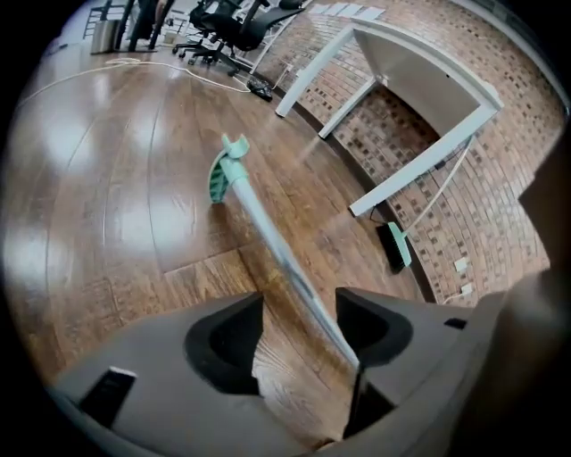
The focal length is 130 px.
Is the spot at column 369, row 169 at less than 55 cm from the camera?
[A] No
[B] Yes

[A]

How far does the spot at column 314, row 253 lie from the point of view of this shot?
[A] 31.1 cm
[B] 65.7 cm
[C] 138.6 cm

[A]

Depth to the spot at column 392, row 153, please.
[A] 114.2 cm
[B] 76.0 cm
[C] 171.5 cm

[B]

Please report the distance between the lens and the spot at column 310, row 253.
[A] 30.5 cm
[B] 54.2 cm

[A]

